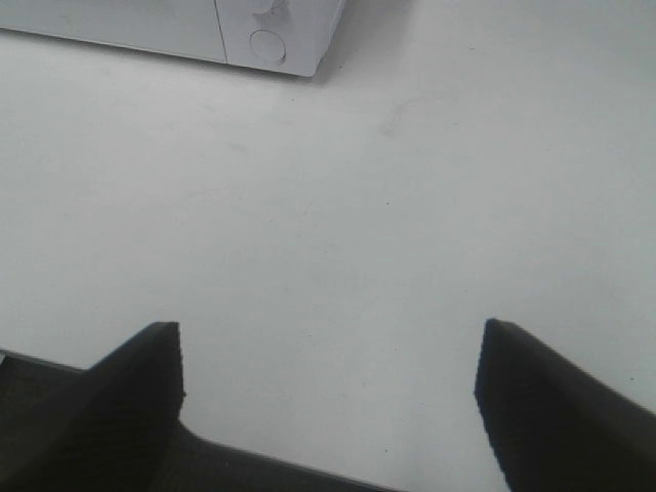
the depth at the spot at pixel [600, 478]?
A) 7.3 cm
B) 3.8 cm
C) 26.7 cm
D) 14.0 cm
A)
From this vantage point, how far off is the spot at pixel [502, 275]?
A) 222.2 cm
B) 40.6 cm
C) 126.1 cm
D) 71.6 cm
B)
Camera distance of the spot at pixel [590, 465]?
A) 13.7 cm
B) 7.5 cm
B)
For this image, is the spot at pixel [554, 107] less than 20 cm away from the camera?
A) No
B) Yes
A)
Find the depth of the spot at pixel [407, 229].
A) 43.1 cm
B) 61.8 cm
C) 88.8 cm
A)
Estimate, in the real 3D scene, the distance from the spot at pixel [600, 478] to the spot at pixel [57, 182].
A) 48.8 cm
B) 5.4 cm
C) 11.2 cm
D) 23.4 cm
A)
